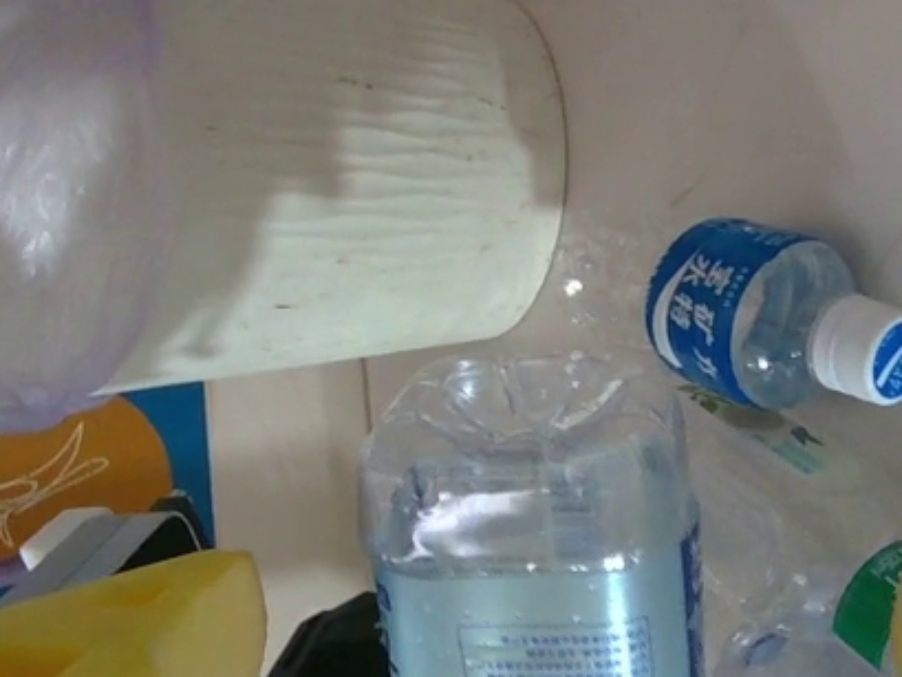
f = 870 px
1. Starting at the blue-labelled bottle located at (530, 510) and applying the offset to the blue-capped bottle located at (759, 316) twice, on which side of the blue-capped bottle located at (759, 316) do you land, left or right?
right
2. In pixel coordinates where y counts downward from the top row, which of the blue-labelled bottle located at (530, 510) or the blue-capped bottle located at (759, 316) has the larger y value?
the blue-labelled bottle
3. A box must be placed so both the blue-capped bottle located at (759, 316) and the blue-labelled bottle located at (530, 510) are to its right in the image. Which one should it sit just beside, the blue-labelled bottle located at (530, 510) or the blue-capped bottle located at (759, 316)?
the blue-labelled bottle
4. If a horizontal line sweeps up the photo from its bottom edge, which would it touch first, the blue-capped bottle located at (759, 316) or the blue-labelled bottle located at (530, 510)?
the blue-labelled bottle
